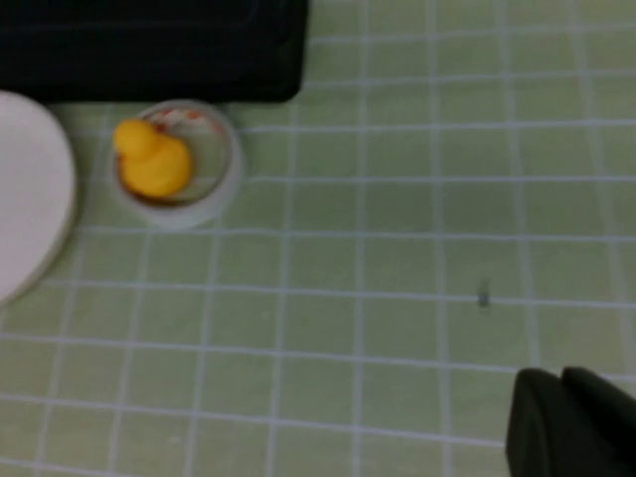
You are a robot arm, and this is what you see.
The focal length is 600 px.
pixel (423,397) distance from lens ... 33.3 centimetres.
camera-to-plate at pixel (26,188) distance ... 44.3 centimetres.
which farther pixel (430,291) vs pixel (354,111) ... Pixel (354,111).
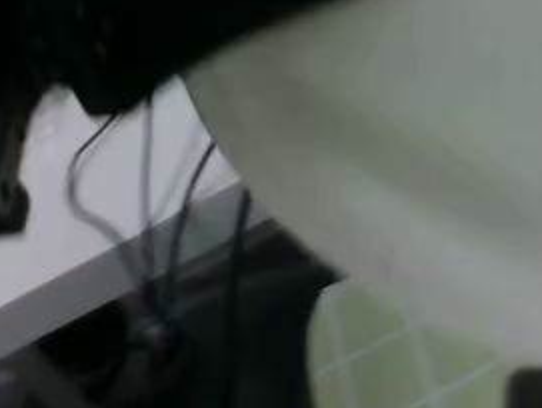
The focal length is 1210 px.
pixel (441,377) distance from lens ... 55.0 centimetres.
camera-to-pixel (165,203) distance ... 61.5 centimetres.
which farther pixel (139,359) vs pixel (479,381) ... Pixel (139,359).
